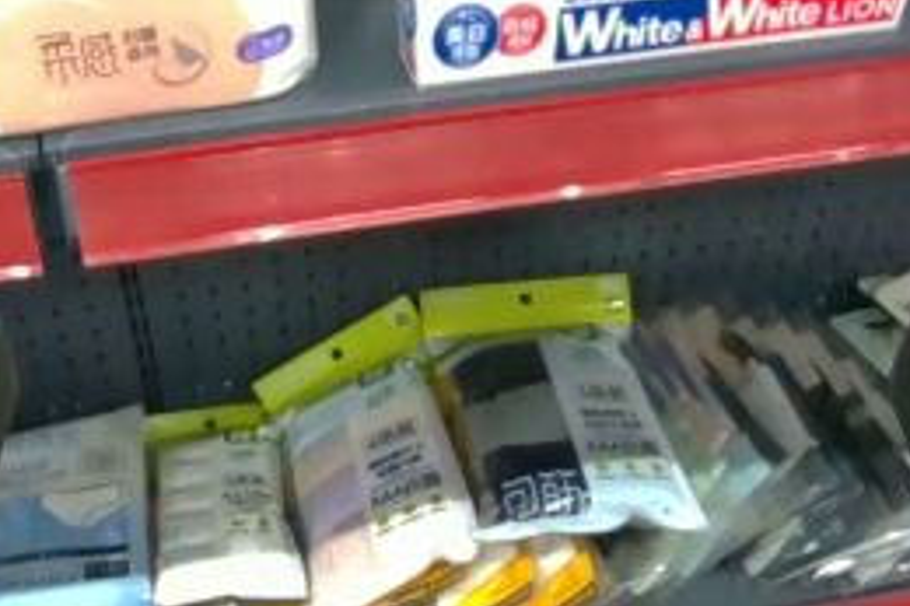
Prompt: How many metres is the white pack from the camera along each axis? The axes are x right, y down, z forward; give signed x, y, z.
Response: (-0.080, 0.085, 0.791)

